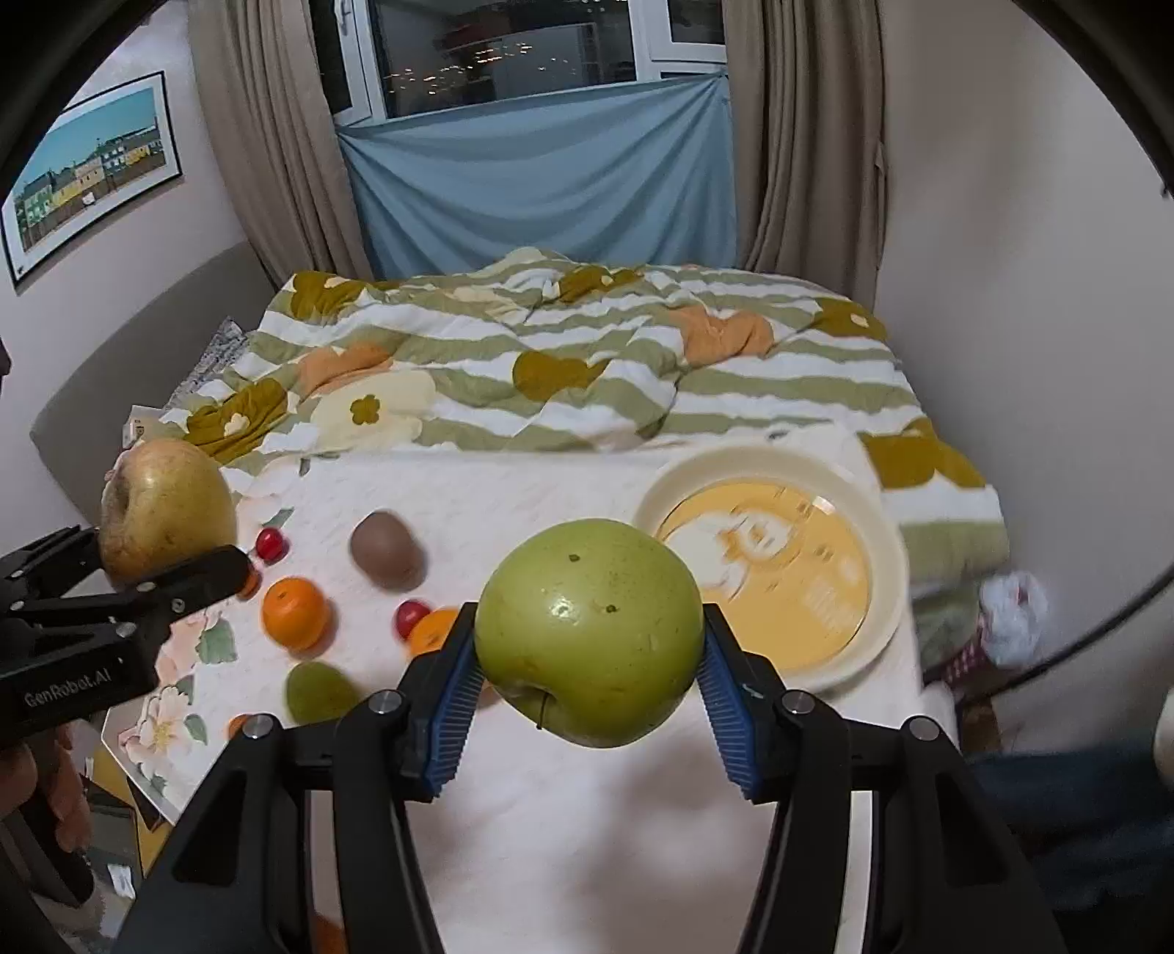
- Would a person carrying the plate at (797,551) over to the kiwi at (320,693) have to move it toward the right or the left side of the photo?
- left
- Does the green apple have a width below 10 cm? True or false?
- true
- one word, left or right: which side of the green apple is the plate at (797,551) on in the picture?
- right
- Would getting the kiwi to the green apple involve moving it closer to the camera or farther from the camera?
- closer
- Thinking about the green apple, would the plate at (797,551) need to go farther away from the camera or closer to the camera to end up in the same spot?
- closer
